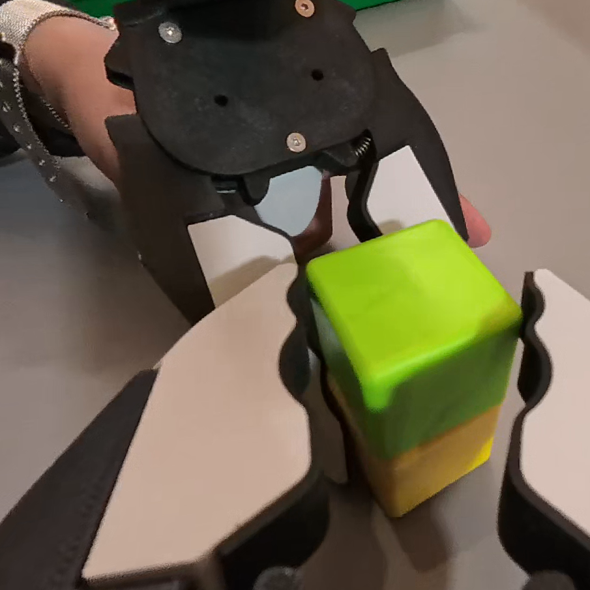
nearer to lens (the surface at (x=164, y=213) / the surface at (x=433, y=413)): the surface at (x=433, y=413)
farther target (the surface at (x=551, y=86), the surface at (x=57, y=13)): the surface at (x=551, y=86)
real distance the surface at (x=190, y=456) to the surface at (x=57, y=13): 0.21 m
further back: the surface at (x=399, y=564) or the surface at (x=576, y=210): the surface at (x=576, y=210)
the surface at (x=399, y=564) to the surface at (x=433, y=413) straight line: 0.07 m
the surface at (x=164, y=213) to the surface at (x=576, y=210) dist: 0.20 m
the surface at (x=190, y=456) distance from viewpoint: 0.08 m
